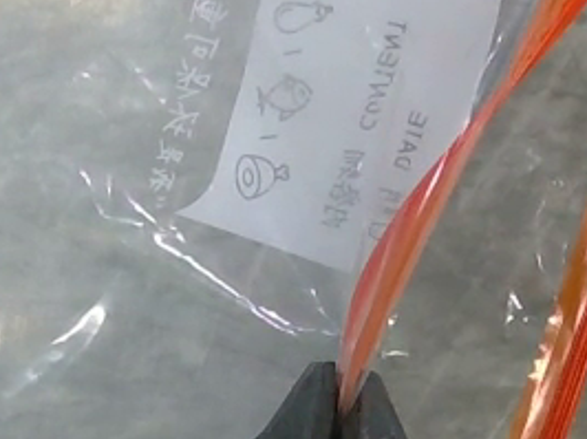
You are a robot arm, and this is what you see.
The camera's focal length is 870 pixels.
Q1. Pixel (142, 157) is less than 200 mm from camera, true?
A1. no

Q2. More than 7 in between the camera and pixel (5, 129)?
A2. yes

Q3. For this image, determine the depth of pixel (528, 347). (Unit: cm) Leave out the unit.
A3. 28.9

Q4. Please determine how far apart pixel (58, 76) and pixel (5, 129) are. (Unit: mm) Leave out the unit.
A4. 21

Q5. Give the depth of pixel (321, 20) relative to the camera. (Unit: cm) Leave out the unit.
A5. 26.8

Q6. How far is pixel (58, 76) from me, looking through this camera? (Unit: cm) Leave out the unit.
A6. 25.9

